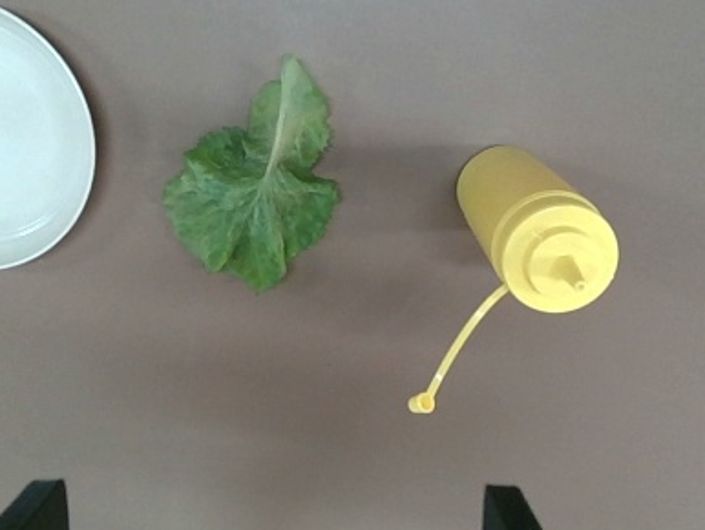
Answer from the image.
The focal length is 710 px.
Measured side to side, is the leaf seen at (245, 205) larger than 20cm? no
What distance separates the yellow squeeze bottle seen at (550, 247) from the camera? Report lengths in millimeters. 363
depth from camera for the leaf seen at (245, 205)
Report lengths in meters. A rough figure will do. 0.52
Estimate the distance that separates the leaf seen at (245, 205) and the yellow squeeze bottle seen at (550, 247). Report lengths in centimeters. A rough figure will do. 24
